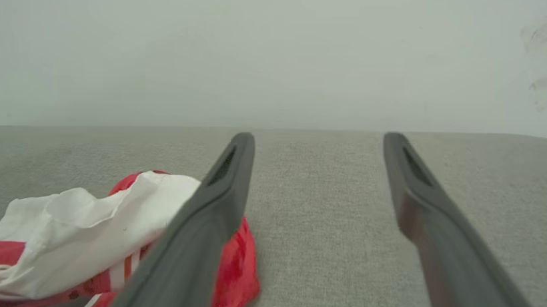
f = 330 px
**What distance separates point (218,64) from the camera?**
Approx. 62.5 cm

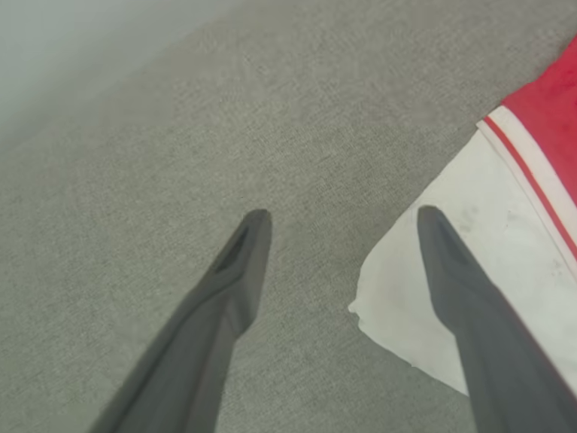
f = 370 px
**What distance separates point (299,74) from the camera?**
Approx. 23.5 cm

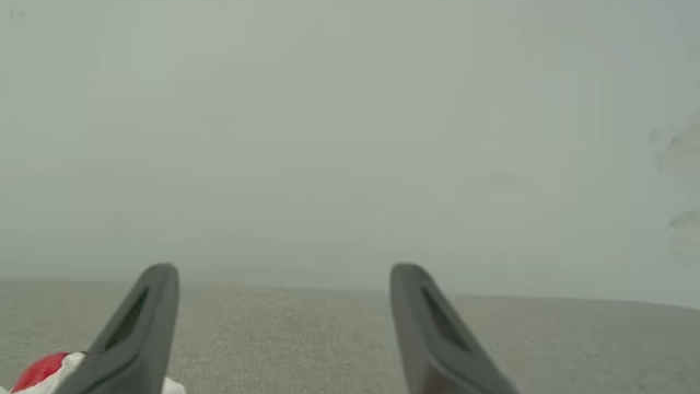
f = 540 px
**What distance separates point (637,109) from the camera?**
Approx. 62.5 cm

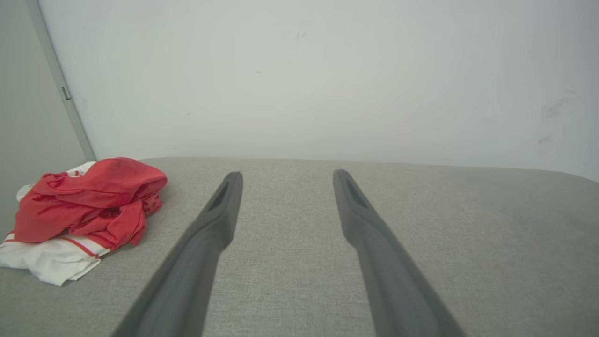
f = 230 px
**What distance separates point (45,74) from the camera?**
Approx. 54.6 cm

